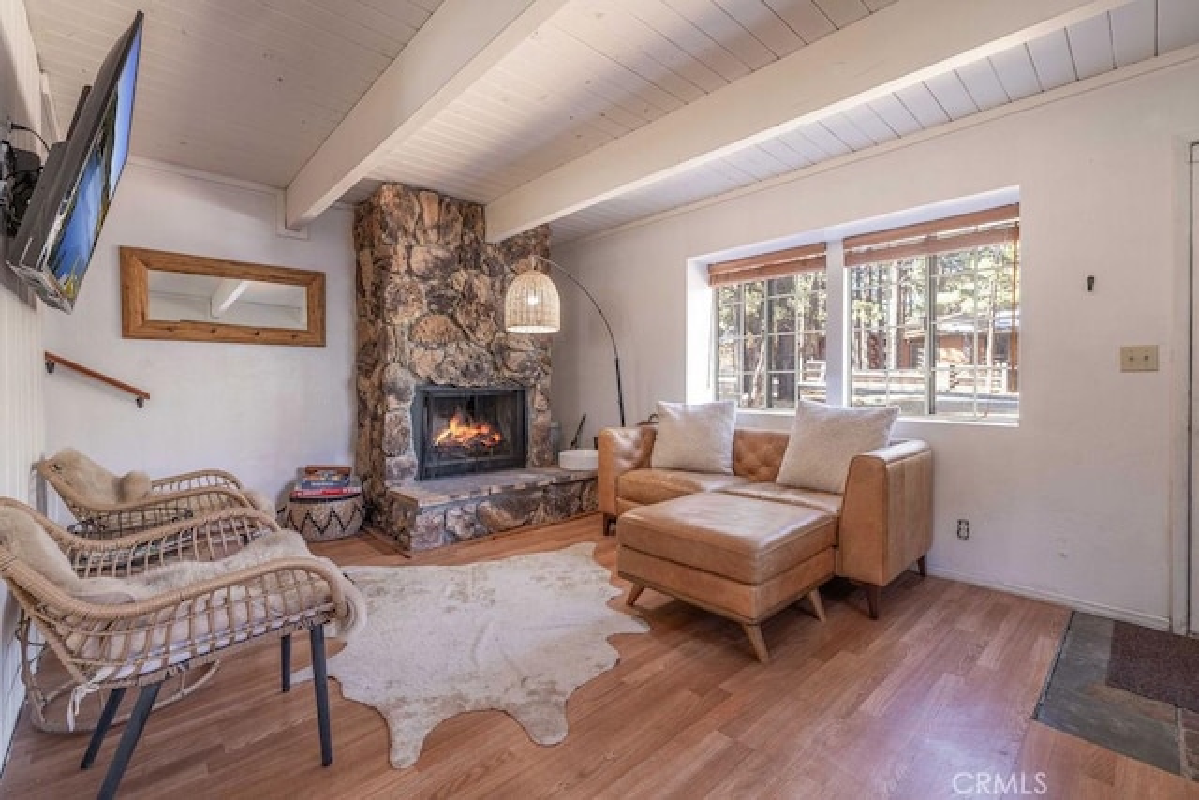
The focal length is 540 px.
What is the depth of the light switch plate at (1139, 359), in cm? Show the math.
Edges: (1119, 359), (1159, 359)
Actual size ≈ 16.7 cm
Size in the image = 1159 − 1119 = 40 px
Depth = focal length × actual size ÷ size in the image = 540 × 16.7 ÷ 40 = 225.4 cm
